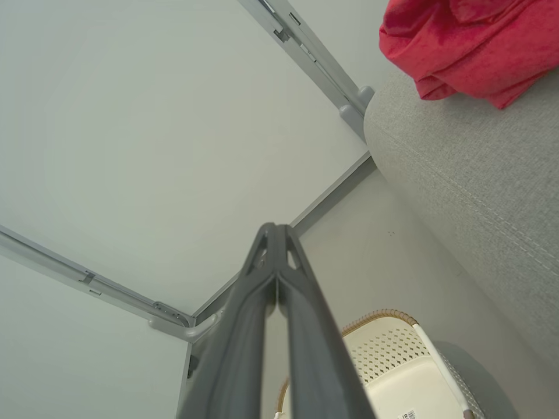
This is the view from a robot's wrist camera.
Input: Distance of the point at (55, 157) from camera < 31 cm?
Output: no
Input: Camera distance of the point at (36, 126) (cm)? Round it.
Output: about 71 cm
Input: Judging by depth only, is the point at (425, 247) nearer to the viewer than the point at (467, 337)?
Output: no
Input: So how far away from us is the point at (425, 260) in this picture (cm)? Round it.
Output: about 61 cm
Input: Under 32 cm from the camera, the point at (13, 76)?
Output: no
